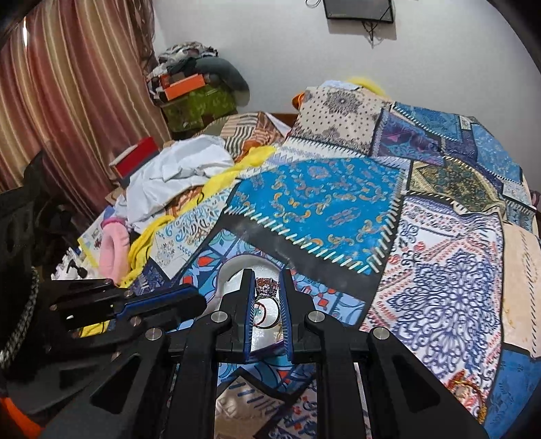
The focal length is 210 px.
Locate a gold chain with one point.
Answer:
(475, 387)

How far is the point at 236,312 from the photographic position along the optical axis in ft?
0.273

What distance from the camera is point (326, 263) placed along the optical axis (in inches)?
8.62

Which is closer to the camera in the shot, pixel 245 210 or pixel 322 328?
pixel 322 328

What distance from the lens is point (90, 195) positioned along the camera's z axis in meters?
1.144

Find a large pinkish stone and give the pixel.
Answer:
(267, 289)

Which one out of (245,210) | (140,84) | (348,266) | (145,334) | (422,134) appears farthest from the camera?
(140,84)

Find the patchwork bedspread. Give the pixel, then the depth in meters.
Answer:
(338,203), 0.268 meters

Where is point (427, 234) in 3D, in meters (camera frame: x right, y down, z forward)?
(0.194, 0.016, 0.207)

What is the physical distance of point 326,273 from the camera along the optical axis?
211mm

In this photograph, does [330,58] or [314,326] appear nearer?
[314,326]

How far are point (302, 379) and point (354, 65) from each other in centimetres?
146.9

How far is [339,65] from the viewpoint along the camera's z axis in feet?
3.365

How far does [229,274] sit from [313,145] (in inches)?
16.29

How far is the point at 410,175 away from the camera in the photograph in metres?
0.320

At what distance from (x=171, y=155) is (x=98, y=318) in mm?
771

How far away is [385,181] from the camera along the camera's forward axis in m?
0.310

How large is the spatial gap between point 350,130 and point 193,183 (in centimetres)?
47.8

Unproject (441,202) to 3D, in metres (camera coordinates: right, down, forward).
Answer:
(0.242, -0.026, 0.227)

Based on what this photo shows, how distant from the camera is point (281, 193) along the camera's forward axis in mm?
281
